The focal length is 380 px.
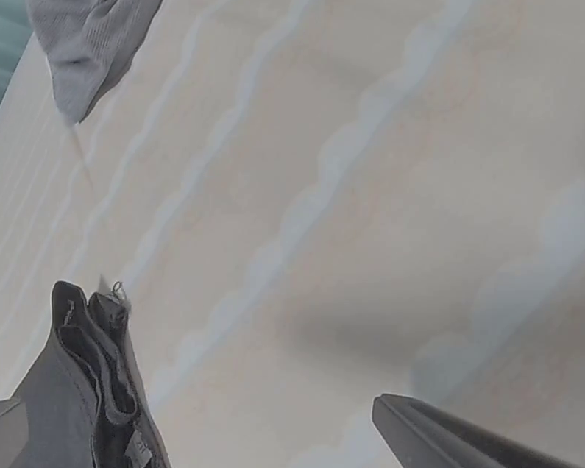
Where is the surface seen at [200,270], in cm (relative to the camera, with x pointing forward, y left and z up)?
(18.5, 4.5, -1.8)

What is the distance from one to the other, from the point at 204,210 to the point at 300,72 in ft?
0.272

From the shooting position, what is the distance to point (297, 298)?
0.486 ft

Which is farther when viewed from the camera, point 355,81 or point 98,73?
point 98,73

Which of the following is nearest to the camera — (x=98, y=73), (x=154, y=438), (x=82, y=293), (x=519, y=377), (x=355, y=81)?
(x=519, y=377)

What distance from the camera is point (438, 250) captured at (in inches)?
4.72

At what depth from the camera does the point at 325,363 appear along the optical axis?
0.442 feet

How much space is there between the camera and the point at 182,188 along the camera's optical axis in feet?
0.680

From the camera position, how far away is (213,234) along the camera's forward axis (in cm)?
18.4

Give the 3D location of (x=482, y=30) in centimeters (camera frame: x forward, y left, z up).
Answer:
(12.2, -6.9, 6.8)

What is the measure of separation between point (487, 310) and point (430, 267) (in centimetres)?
2.1

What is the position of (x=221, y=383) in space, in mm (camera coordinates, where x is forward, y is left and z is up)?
(160, 29, -66)

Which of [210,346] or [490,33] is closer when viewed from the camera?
[490,33]

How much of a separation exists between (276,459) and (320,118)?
136 millimetres

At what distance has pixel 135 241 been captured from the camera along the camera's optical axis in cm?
22.8

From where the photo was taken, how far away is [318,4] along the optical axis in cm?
17.1

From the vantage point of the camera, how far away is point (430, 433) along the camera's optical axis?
76mm

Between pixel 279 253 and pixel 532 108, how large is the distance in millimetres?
104

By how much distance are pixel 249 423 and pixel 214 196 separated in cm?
10.8

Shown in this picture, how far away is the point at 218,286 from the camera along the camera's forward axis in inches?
6.88

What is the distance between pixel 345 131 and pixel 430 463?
0.116 m

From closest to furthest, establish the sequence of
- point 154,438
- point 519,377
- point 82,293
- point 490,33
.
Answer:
point 519,377 → point 490,33 → point 154,438 → point 82,293

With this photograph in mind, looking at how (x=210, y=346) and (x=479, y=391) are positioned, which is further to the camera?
(x=210, y=346)
